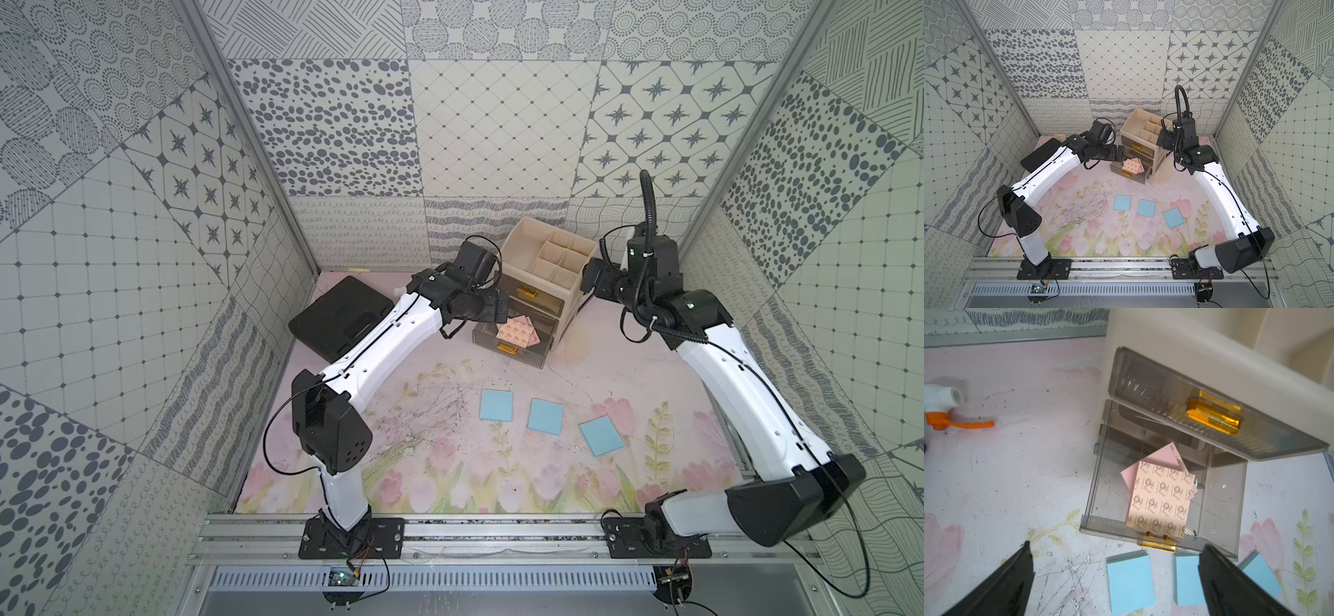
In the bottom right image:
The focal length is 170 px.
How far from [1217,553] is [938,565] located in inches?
15.35

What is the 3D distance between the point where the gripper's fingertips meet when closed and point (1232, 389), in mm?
127

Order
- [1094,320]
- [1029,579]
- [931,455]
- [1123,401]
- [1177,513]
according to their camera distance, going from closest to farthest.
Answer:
[1029,579] < [1123,401] < [1177,513] < [931,455] < [1094,320]

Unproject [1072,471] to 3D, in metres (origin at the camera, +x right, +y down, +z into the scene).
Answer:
(-0.107, 0.016, 0.317)

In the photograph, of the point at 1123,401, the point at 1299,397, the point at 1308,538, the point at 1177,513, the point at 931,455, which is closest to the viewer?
the point at 1299,397

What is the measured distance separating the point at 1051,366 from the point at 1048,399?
0.228 feet

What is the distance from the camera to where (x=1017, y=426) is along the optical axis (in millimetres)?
305

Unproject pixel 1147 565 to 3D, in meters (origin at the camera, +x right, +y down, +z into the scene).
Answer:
(0.031, 0.172, 0.315)

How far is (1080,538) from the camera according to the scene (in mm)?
305

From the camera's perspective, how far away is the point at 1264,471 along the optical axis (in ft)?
1.37

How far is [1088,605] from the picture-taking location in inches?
11.54

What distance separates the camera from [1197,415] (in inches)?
5.96

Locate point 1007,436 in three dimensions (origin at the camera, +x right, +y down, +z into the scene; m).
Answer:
(-0.222, -0.044, 0.298)

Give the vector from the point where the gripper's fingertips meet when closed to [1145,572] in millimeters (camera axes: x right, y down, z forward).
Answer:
(34, 134, 216)

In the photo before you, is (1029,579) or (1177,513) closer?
(1029,579)

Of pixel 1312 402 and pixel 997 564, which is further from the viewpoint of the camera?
pixel 997 564

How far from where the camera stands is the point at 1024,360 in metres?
0.32

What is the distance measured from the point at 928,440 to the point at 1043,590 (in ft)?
1.00

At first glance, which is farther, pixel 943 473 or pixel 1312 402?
pixel 943 473

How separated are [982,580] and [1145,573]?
0.27 meters

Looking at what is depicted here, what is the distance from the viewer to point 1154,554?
1.089ft

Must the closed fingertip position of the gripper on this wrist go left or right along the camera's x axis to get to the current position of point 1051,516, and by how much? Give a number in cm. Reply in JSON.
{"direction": "left", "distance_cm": 13.0}

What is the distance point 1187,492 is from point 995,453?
32.2cm

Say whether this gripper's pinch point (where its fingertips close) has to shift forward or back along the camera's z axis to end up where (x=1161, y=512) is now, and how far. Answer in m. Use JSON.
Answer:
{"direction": "forward", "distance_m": 0.129}

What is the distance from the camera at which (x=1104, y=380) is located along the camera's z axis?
0.524ft

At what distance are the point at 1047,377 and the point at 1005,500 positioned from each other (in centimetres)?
23.0

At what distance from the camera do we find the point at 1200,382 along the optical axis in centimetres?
12.6
